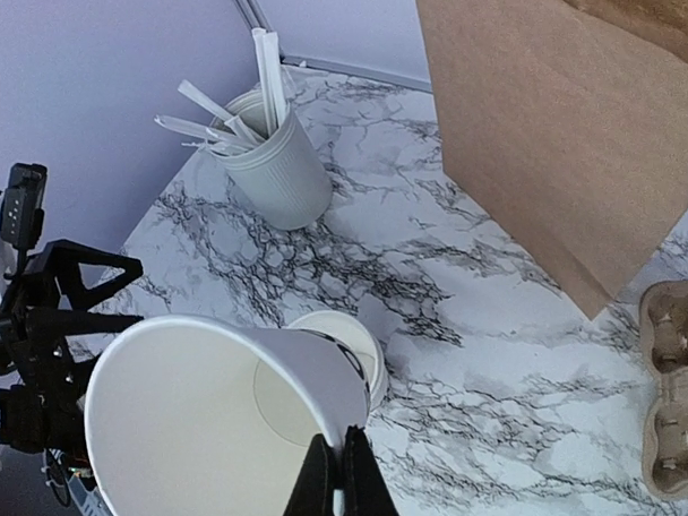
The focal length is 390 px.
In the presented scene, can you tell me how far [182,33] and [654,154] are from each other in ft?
2.310

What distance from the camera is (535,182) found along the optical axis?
0.988ft

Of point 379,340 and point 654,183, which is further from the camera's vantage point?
point 379,340

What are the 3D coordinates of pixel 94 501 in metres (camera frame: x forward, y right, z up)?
(0.407, -0.356, -0.355)

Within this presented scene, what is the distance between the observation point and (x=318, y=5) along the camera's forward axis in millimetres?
564

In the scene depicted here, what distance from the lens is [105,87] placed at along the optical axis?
50.7 cm

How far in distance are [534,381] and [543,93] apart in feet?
0.896

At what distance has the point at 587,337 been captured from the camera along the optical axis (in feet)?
1.141

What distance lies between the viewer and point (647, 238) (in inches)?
8.25

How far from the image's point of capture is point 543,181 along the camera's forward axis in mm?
286

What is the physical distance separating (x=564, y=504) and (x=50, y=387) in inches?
17.12

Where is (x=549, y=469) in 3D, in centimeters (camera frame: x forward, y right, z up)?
(30.4, 19.9, -20.4)

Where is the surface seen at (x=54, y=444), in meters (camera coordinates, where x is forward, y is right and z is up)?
(0.413, -0.416, -0.273)

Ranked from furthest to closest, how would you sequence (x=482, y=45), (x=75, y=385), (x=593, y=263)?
(x=593, y=263) → (x=482, y=45) → (x=75, y=385)

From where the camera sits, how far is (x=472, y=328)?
39.0cm

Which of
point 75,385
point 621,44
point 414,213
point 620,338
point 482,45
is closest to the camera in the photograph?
point 621,44

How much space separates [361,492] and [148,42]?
702 millimetres

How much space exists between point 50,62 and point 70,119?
0.099 meters

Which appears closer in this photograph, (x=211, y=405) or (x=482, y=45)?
(x=211, y=405)

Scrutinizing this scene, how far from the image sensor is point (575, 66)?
6.67 inches

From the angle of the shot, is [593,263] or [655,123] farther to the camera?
[593,263]

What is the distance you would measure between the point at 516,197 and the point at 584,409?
0.730ft

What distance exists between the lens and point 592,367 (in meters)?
0.334
